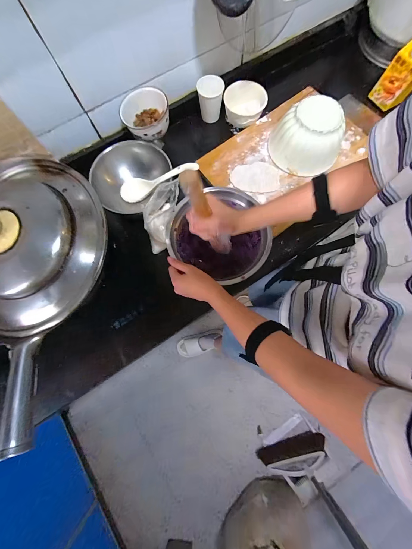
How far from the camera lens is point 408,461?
0.137m

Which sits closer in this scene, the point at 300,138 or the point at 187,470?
the point at 300,138

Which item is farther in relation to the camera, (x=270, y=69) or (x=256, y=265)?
(x=270, y=69)

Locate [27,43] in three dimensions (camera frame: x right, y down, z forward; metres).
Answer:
(-0.306, -0.397, 0.362)

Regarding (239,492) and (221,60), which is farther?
(239,492)

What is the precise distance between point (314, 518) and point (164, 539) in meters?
0.711

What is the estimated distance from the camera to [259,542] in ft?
2.749

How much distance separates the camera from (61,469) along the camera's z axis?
40.84 inches

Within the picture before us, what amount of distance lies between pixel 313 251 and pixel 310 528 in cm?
123.9

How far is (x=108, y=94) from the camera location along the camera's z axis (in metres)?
0.494

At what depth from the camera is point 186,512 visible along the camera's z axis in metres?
1.031

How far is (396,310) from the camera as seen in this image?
7.99 inches

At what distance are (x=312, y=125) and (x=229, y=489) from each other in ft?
4.884

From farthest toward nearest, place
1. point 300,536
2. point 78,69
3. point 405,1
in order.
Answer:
point 300,536 → point 405,1 → point 78,69

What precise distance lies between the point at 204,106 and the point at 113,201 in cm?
37.1

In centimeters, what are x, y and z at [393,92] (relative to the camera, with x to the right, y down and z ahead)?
(52.9, -51.4, 59.7)

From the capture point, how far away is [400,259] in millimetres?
205

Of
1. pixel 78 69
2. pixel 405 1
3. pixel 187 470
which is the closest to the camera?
pixel 78 69

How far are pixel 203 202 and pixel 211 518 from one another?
1455mm

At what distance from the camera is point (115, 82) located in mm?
482

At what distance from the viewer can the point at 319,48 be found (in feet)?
2.308

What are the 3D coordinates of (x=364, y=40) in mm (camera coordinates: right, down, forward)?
(522, -771, 696)

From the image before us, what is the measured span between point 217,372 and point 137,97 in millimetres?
1280
